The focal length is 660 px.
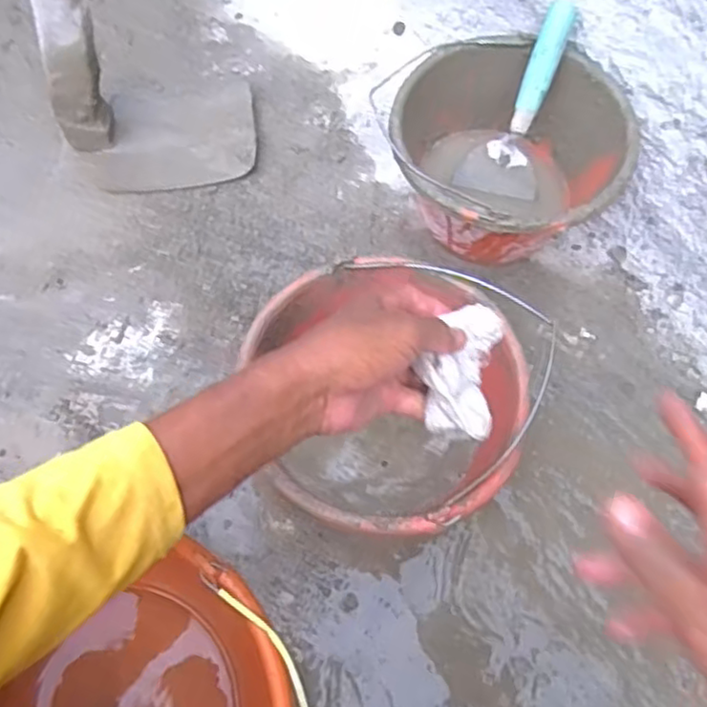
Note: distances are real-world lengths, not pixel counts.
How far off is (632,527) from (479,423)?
0.14m

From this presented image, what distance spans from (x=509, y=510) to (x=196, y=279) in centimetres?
43.1

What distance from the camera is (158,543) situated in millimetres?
335

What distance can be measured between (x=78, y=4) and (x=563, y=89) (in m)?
0.53

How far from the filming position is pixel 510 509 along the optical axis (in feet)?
2.18

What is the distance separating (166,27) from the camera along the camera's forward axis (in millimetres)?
961

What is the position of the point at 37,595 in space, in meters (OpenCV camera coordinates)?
(-0.141, 0.108, 0.296)

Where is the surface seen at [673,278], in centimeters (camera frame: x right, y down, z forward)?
(37.5, -8.8, 76.6)

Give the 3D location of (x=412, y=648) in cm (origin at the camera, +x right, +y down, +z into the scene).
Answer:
(5.4, 27.0, 60.7)

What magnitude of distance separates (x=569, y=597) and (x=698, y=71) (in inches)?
20.69

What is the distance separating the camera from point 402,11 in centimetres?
95.3

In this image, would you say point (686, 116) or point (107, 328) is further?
point (107, 328)

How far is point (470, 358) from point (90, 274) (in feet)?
1.64

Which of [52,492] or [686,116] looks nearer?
[52,492]

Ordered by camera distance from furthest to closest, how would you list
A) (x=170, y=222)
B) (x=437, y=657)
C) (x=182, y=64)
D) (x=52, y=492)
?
1. (x=182, y=64)
2. (x=170, y=222)
3. (x=437, y=657)
4. (x=52, y=492)

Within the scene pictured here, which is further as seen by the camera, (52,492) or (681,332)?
(681,332)

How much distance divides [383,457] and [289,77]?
0.61 meters

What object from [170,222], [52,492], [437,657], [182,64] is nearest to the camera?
[52,492]

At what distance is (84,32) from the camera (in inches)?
27.62

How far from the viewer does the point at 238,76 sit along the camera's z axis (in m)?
0.92

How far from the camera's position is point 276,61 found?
943 mm

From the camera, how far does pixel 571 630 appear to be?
0.62 meters

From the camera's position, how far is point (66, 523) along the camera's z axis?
30.2 centimetres
